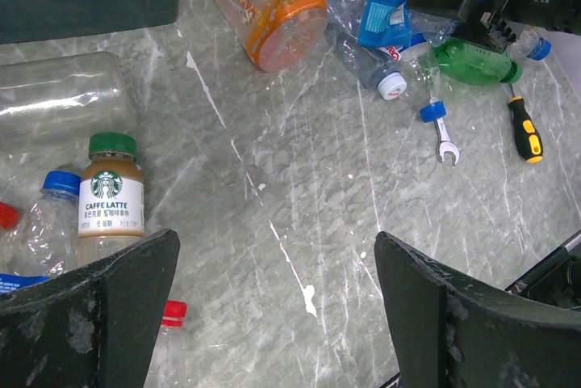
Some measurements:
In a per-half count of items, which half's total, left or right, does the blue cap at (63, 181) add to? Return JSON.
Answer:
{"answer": "left"}
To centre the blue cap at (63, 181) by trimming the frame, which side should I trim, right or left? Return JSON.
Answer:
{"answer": "right"}
